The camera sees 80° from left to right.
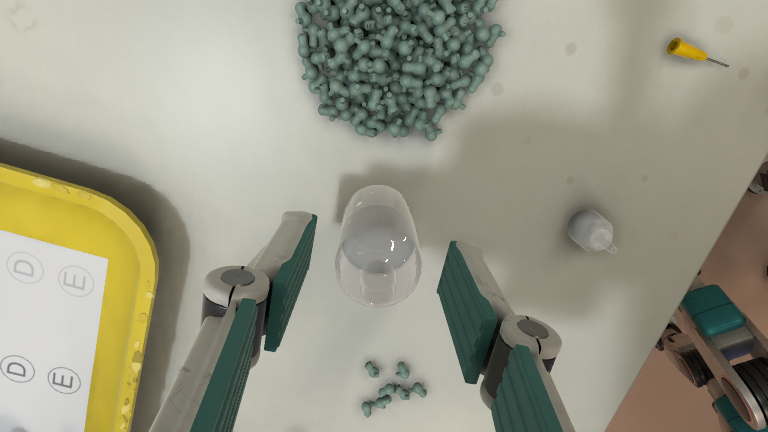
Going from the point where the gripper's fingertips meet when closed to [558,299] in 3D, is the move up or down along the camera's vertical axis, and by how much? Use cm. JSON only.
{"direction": "down", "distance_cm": 2.4}

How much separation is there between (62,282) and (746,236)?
1282 mm

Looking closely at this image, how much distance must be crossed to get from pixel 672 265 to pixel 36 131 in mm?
324

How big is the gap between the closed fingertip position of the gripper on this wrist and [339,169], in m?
0.071

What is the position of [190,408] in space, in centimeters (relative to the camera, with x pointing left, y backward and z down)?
(3.4, -8.1, 3.4)

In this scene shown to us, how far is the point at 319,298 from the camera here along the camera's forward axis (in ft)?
0.810

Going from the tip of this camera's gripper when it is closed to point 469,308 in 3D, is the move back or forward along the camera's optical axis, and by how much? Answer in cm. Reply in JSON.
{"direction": "back", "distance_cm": 2.2}

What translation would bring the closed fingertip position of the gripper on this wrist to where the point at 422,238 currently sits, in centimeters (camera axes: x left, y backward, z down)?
(-2.2, -6.5, -1.0)

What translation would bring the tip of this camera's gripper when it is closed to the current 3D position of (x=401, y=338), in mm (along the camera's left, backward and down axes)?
(-12, -85, 47)

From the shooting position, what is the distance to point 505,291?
0.247m

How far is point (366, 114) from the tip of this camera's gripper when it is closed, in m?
0.078

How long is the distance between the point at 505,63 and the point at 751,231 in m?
1.148

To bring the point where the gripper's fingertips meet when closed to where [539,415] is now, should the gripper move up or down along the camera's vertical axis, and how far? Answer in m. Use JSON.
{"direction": "down", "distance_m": 0.021}

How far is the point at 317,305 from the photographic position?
0.815 ft

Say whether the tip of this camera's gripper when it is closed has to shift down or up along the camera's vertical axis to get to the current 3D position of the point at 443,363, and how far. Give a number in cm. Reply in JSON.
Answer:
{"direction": "down", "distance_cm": 6.3}

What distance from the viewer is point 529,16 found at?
20.1 centimetres

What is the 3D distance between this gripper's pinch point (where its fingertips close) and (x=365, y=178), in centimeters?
6.8

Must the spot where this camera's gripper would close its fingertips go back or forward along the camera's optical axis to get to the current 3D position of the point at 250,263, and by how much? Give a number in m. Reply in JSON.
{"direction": "back", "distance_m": 0.025}

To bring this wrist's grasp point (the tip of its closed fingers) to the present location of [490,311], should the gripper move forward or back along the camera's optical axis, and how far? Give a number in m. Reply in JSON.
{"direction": "back", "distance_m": 0.035}

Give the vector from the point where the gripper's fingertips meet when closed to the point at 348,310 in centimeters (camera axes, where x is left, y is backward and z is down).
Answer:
(1.8, -7.9, 3.0)
